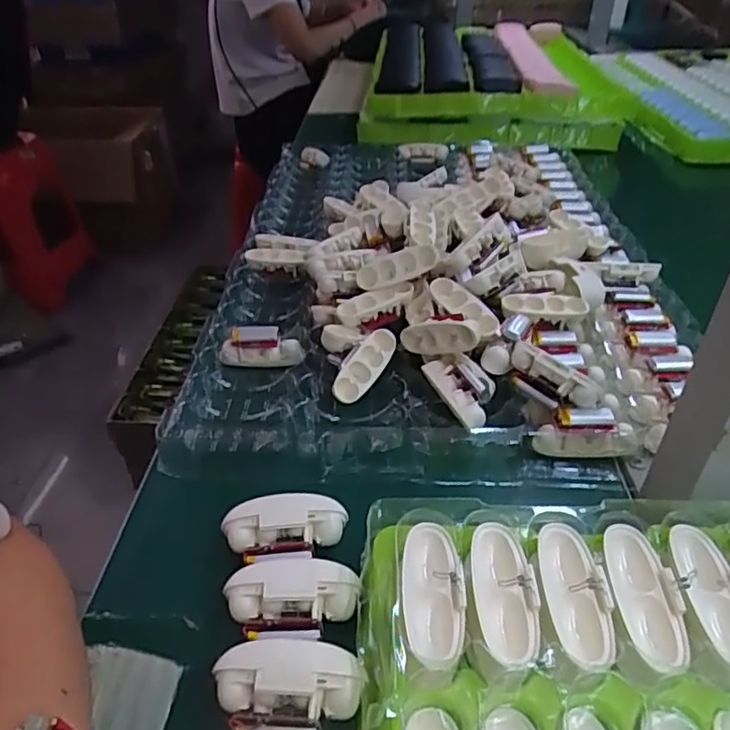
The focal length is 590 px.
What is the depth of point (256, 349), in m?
0.445
